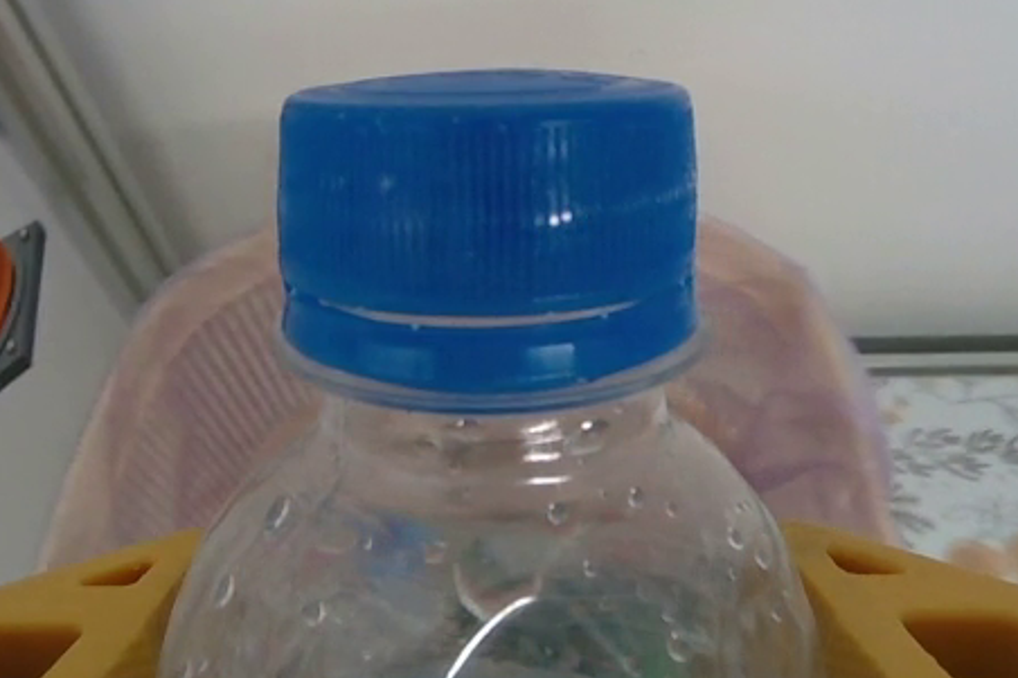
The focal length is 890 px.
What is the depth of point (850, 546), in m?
0.083
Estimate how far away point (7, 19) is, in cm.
42.2
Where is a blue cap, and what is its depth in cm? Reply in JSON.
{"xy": [487, 226], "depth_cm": 6.6}
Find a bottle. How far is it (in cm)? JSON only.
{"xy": [507, 575], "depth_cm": 6.7}
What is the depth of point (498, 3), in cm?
46.2
